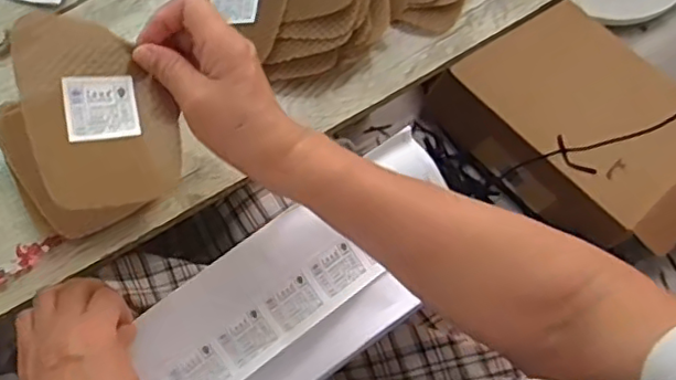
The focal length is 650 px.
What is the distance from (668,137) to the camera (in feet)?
3.75

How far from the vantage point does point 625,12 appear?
4.508 feet

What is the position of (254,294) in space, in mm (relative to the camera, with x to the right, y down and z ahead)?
(-66, 80, 492)

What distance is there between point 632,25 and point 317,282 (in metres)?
1.09

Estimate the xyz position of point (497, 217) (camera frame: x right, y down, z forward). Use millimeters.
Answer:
(90, 17, 414)

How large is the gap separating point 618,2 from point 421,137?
47.2cm

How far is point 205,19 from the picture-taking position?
399 millimetres

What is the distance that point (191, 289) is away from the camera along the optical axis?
47.2 centimetres

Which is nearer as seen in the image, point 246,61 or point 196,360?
point 246,61

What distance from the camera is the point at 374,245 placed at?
1.443 feet

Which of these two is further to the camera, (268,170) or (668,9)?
(668,9)

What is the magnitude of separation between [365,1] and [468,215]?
22.4cm

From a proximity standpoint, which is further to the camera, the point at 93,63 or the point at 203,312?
the point at 203,312

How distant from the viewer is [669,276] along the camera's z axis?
117.9 cm

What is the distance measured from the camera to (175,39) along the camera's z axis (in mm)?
425

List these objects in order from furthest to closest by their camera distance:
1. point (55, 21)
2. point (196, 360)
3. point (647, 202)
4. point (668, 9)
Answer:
point (668, 9), point (647, 202), point (196, 360), point (55, 21)

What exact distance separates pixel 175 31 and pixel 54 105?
9.0cm

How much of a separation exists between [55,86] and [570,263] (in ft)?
1.06

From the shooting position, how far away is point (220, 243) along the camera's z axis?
56.5 cm

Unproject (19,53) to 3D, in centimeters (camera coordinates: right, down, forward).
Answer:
(-19.3, -8.3, 37.4)

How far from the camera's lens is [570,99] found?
122.6 cm

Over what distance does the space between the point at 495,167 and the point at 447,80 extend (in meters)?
0.16

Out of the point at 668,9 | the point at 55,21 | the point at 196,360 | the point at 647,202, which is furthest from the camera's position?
the point at 668,9
